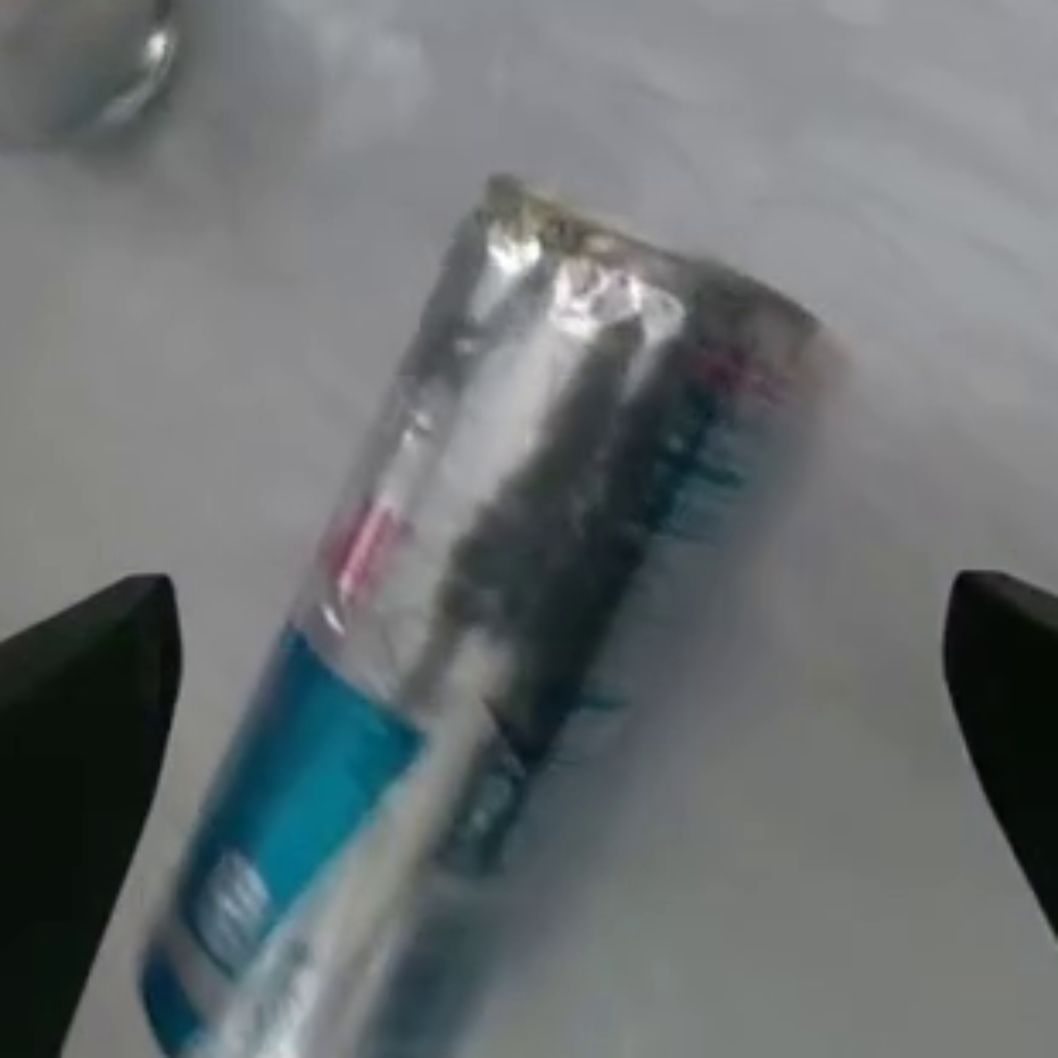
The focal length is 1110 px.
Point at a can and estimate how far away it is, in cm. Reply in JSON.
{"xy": [595, 404], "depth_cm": 14.2}
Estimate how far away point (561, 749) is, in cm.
15.4
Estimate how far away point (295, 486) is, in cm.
21.2
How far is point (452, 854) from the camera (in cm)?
14.9
